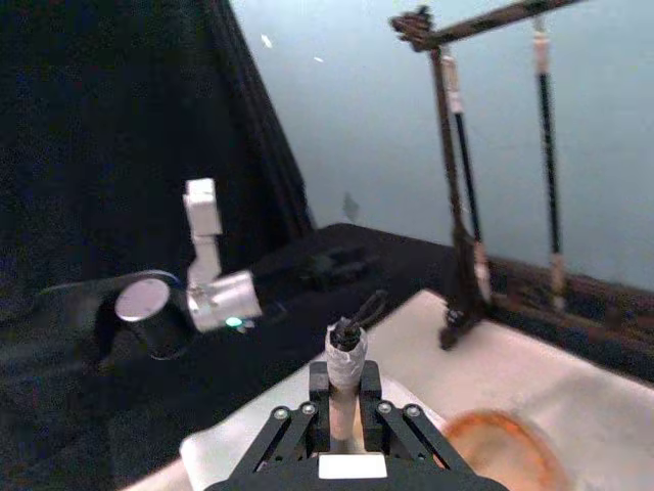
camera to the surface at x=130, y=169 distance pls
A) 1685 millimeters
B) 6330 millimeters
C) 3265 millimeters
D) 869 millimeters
D
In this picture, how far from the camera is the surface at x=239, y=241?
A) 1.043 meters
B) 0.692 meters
A
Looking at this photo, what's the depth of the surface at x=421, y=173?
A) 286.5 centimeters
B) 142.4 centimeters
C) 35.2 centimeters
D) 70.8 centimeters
D
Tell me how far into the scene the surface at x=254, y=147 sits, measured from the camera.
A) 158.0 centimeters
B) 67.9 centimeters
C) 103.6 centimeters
C
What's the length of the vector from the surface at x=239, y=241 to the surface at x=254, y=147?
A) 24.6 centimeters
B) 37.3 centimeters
A
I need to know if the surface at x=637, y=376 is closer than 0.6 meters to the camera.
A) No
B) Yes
B
